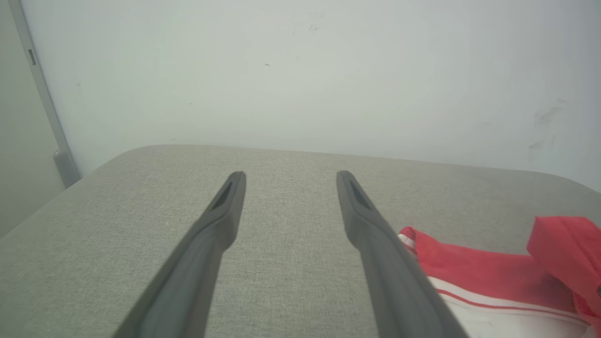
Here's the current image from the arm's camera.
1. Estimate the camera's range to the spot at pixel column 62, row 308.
Somewhere near 0.19 meters.
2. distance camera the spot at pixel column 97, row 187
0.35 meters.
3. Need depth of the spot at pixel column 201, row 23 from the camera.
0.54 meters or so.
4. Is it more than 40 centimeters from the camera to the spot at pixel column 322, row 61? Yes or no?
yes
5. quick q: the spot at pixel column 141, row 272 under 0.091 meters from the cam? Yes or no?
no
